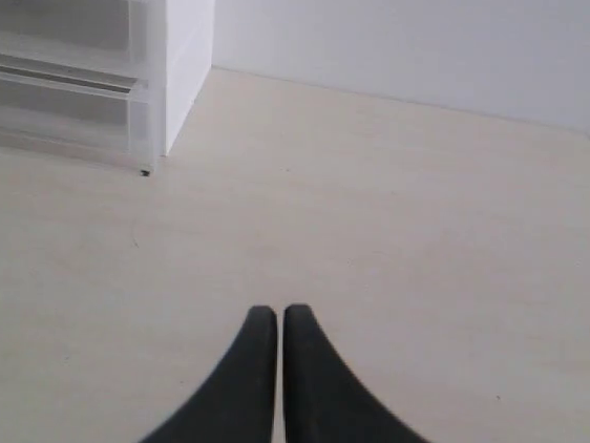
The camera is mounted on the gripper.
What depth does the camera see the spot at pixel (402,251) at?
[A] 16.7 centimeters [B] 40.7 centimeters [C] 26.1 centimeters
B
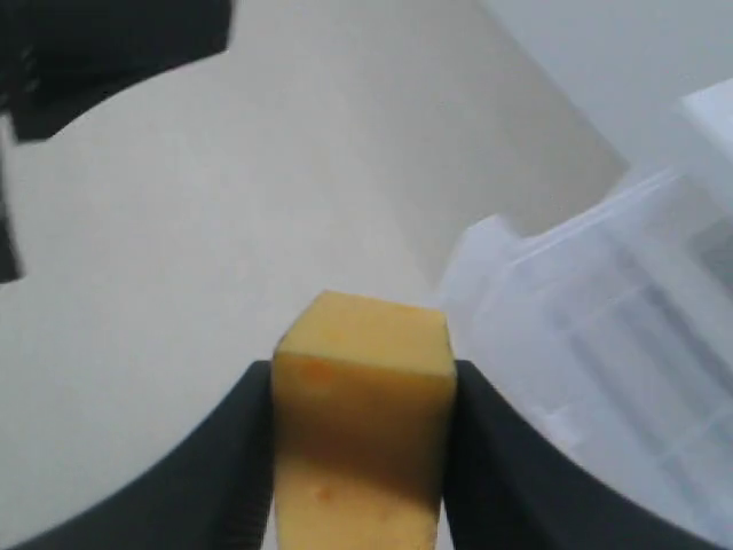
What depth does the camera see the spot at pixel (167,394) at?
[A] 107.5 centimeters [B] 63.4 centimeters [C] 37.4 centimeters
C
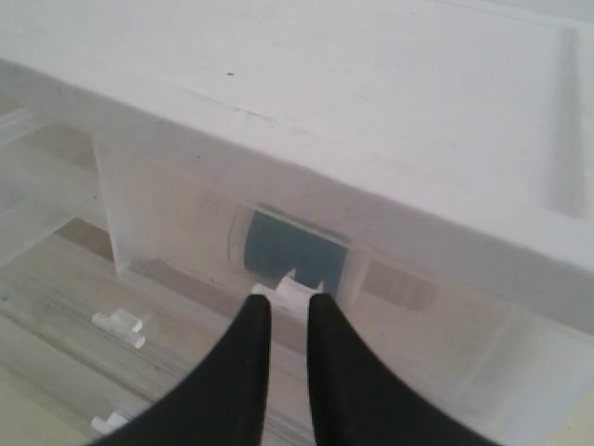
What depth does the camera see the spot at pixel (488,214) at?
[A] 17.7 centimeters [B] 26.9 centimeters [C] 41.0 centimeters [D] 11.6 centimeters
D
